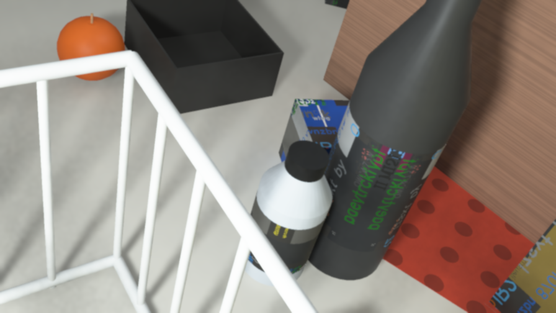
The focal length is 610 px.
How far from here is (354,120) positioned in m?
0.43

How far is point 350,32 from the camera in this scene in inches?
26.34

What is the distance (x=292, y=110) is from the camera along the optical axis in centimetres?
57.4

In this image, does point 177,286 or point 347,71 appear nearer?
point 177,286

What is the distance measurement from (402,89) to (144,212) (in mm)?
251

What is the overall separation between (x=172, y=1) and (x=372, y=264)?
36.8 centimetres

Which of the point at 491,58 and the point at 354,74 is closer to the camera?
the point at 491,58

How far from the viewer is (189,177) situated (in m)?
0.57

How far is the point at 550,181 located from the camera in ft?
1.86

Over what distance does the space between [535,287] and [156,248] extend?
308 millimetres

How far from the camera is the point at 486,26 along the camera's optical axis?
55.5 centimetres

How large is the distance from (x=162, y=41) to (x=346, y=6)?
288 millimetres

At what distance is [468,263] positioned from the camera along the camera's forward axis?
56.5 centimetres

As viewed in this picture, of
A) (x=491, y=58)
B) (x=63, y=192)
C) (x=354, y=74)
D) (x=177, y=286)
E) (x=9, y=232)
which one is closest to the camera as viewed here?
(x=177, y=286)

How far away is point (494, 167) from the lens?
0.60m

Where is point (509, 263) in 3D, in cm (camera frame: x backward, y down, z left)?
(-57.7, 10.0, -21.8)

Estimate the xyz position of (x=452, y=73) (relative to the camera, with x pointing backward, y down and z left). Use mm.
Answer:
(-388, -52, -110)

